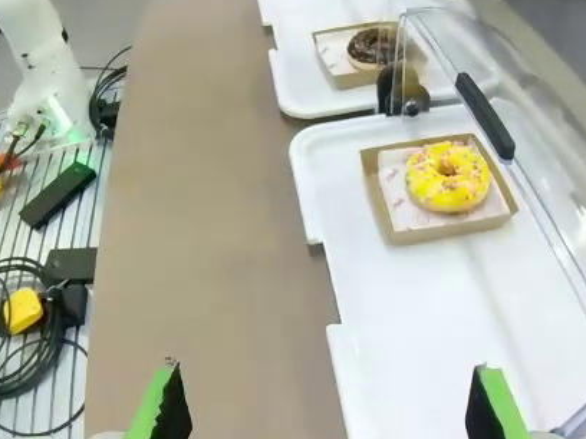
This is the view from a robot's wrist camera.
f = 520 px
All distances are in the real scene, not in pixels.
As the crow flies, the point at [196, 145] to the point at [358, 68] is 25.9 cm.
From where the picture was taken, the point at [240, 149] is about 66.4 cm away.
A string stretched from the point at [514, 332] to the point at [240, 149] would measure 40.0 cm.
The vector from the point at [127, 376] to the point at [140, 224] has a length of 19.6 cm.
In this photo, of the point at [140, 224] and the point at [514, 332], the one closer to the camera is the point at [514, 332].
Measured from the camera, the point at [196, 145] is 68.1 cm away.
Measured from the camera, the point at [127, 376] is 47.1 cm away.
